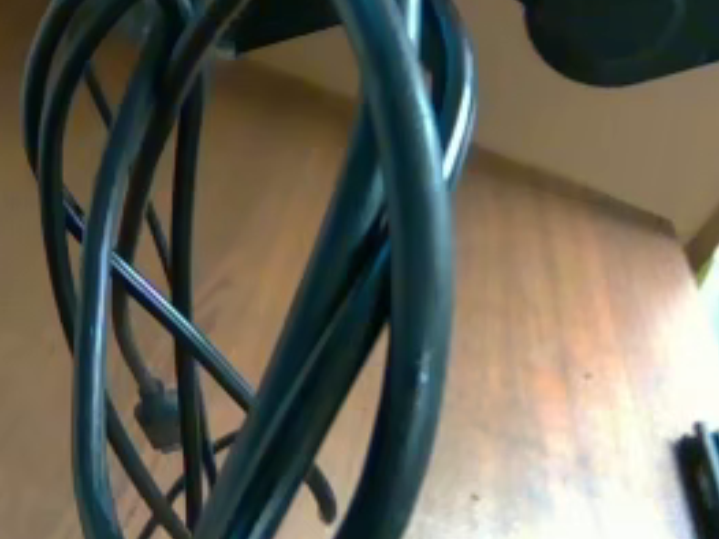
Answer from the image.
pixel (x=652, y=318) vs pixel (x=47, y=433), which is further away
pixel (x=652, y=318)
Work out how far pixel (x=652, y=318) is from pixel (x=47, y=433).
514 mm
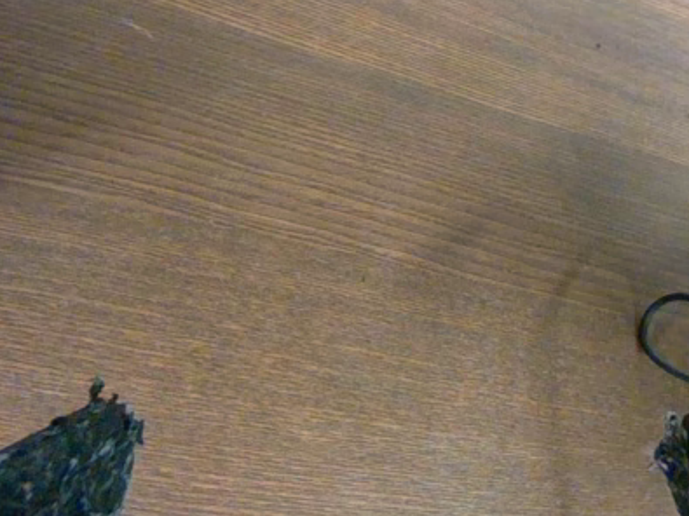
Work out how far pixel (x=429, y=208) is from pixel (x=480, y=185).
33 mm
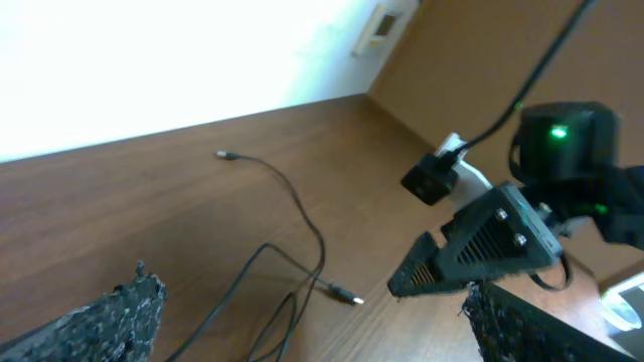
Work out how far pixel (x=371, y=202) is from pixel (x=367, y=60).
466 mm
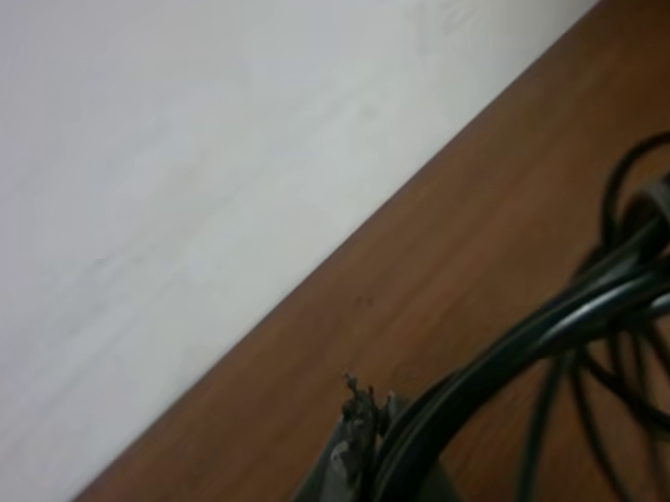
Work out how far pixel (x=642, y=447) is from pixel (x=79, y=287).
391 mm
